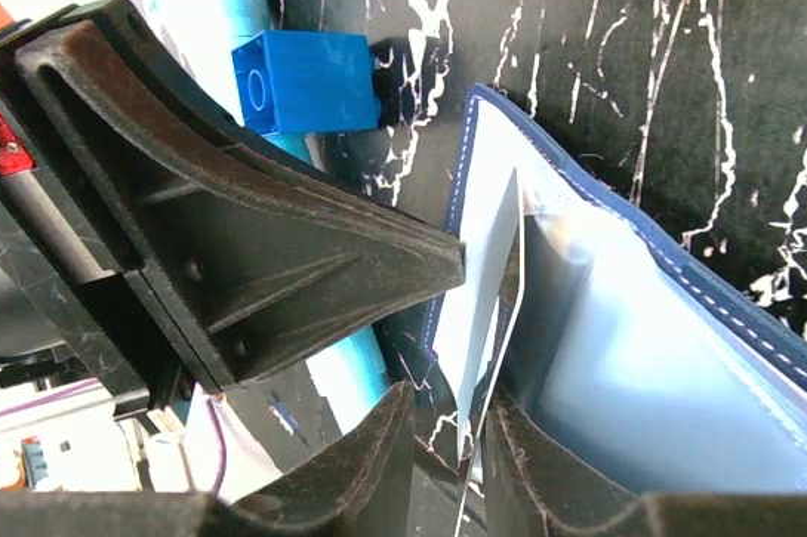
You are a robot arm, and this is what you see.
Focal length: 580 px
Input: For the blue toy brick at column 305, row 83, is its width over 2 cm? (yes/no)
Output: yes
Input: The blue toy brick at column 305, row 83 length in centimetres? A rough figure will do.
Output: Roughly 5 cm.
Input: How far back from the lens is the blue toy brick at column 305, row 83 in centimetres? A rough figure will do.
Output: About 19 cm from the camera.
